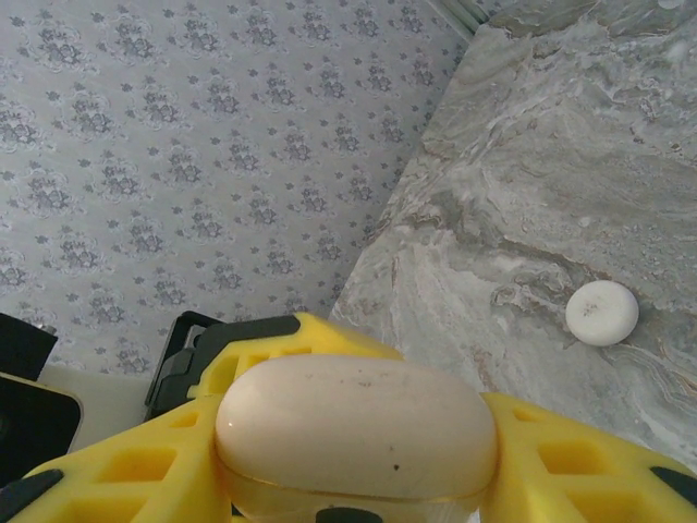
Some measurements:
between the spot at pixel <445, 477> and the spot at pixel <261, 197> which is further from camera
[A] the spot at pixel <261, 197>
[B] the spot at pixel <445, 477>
A
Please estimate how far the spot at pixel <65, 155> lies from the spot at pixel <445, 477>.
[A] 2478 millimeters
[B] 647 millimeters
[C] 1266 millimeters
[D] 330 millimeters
B
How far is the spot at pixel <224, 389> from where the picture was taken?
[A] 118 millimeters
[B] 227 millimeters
A
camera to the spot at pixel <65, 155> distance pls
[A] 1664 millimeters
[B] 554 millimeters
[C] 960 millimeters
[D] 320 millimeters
B
